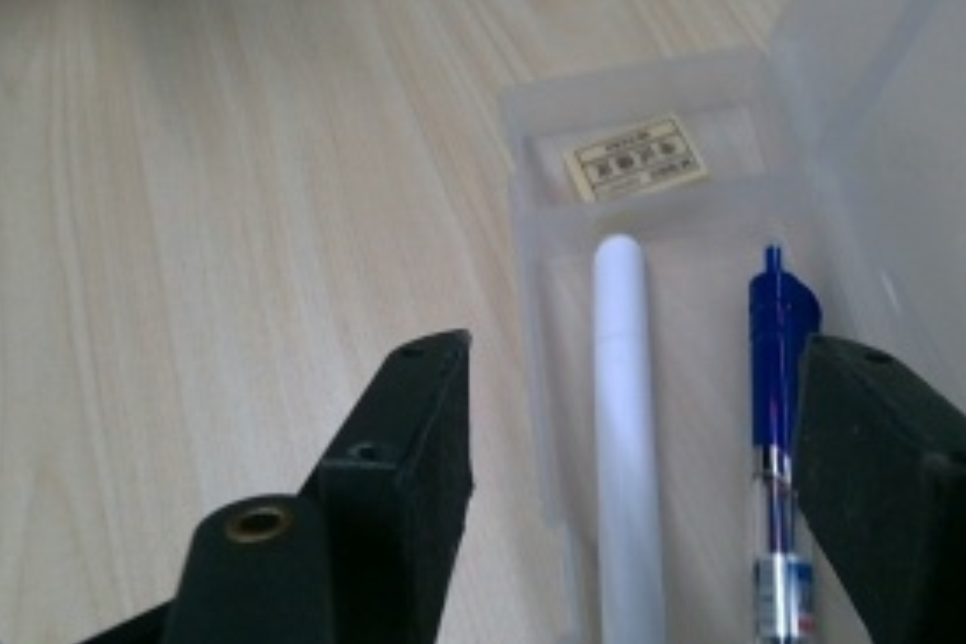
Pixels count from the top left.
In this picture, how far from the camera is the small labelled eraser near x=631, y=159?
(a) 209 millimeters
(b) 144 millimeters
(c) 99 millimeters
(a) 209 millimeters
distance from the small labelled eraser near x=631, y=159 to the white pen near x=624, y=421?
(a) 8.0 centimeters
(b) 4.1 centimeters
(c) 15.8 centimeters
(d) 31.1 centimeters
(a) 8.0 centimeters
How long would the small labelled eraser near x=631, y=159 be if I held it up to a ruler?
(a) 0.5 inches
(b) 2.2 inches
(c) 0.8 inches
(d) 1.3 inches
(d) 1.3 inches
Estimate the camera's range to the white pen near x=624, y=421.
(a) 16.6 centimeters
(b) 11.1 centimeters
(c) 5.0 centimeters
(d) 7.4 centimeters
(a) 16.6 centimeters
